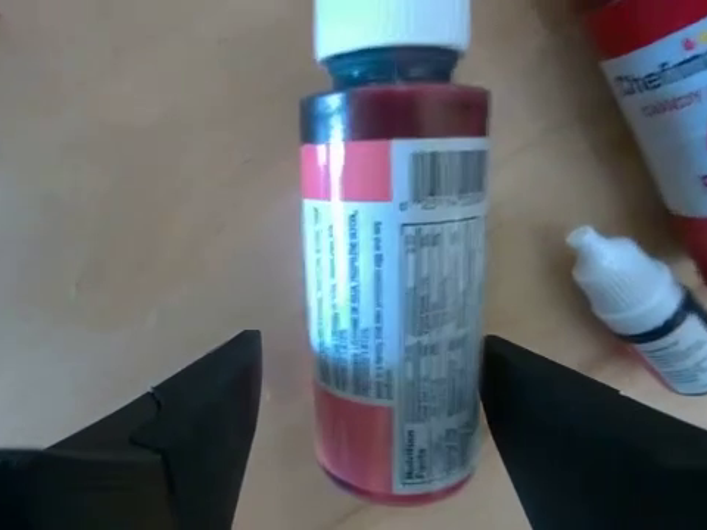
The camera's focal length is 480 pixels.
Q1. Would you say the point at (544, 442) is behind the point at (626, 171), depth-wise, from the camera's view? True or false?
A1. False.

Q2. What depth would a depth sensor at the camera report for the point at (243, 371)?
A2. 87 millimetres.

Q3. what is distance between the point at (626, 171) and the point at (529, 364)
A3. 57 millimetres.

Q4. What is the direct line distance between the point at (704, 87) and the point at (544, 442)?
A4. 66 millimetres.

